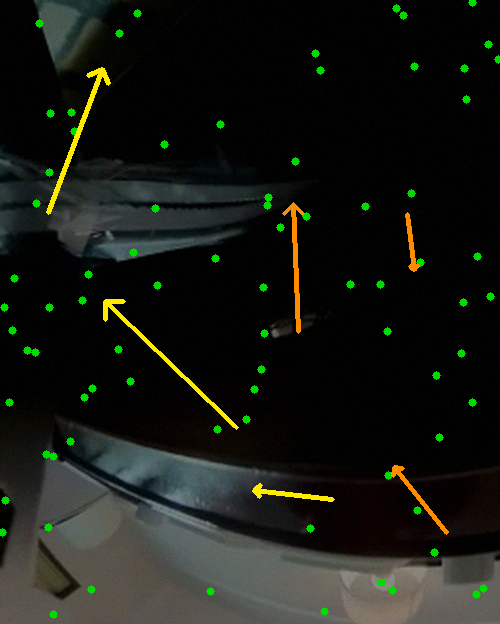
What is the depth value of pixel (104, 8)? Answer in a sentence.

I'd estimate 12.1 centimetres.

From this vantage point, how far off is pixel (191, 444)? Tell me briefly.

16.5 centimetres, roughly.

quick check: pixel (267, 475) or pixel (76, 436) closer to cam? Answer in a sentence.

Pretty sure it's pixel (267, 475).

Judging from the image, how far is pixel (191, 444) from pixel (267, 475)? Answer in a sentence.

I'd say 4.8 centimetres.

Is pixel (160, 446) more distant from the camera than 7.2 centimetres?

yes

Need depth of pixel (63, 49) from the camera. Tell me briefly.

14.4 centimetres or so.

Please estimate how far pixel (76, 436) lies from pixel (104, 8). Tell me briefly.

Around 35.8 centimetres.

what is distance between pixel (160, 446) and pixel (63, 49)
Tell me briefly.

Looks like 29.7 centimetres.

